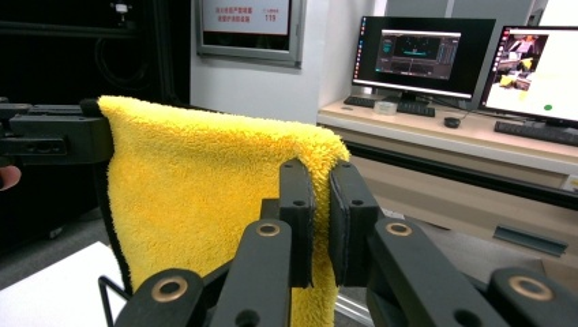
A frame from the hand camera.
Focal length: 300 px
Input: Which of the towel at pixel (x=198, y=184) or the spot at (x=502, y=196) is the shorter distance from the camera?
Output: The towel at pixel (x=198, y=184).
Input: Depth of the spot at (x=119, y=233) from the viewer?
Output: 17.6 cm.
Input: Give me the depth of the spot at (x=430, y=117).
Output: 134.2 cm.
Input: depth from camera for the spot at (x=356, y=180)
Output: 8.9 cm.
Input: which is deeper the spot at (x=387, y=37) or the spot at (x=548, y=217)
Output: The spot at (x=387, y=37).
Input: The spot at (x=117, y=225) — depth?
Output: 17.4 cm.
